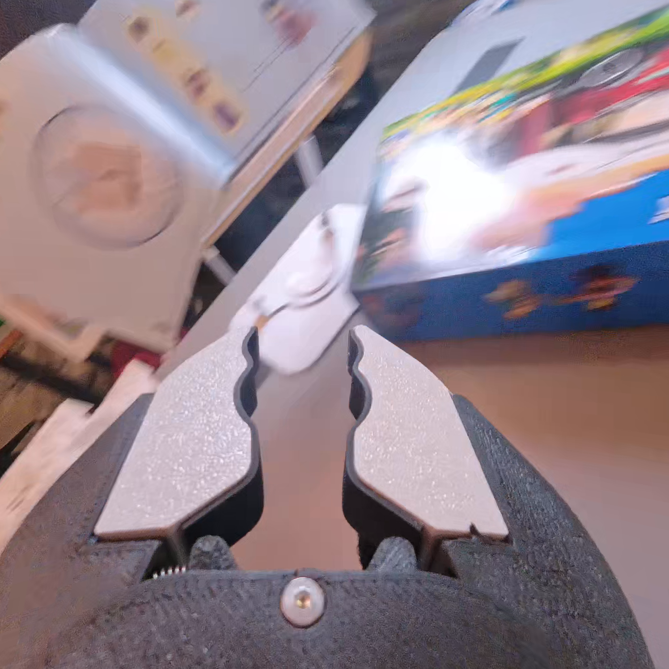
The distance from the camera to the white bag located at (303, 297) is 42.0 cm.
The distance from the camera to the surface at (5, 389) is 299.0 cm.
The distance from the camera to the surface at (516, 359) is 27.2 cm.
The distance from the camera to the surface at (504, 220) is 24.5 cm.
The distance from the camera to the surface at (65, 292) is 21.7 cm.
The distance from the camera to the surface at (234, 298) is 50.2 cm.
